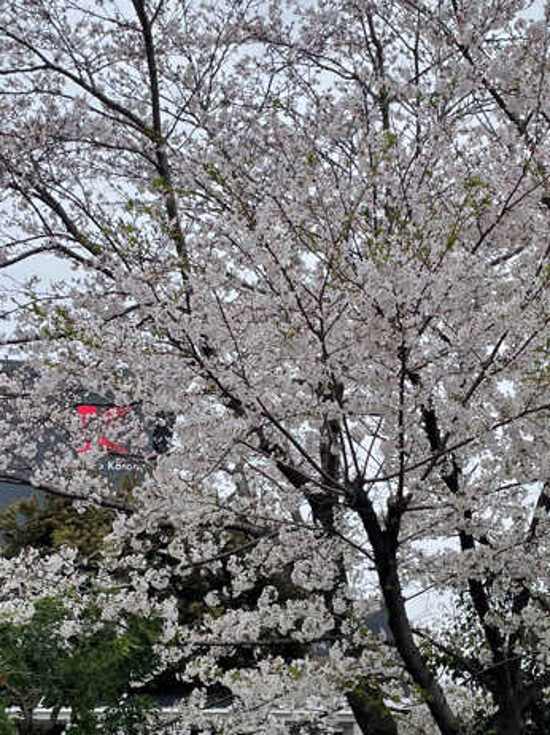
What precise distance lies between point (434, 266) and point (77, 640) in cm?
265

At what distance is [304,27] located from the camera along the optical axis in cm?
842

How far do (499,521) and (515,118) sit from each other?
8.33 feet

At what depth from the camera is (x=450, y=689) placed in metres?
7.84

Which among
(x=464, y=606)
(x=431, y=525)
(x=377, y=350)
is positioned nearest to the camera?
(x=377, y=350)

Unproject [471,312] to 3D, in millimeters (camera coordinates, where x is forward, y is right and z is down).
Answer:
(5643, 971, -265)

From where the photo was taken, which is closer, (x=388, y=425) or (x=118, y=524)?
(x=388, y=425)

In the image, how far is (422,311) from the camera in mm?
5359

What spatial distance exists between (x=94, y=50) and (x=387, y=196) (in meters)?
2.95

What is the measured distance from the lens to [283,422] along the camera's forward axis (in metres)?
5.93

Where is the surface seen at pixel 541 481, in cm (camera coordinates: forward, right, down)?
(654, 155, 66)

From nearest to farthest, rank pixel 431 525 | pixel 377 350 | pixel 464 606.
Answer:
1. pixel 377 350
2. pixel 431 525
3. pixel 464 606

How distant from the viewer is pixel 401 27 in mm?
8023

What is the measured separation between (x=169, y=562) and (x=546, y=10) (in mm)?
4622

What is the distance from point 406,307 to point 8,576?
123 inches

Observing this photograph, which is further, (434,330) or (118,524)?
(118,524)

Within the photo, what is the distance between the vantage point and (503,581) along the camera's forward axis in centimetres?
690

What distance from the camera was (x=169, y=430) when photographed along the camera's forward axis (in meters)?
7.66

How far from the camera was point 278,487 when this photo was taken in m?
7.10

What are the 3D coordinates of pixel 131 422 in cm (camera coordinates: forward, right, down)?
(873, -111, 43)

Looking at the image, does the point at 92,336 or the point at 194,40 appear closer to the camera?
the point at 92,336

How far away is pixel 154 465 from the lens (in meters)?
7.08

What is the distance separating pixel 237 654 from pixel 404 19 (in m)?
4.62
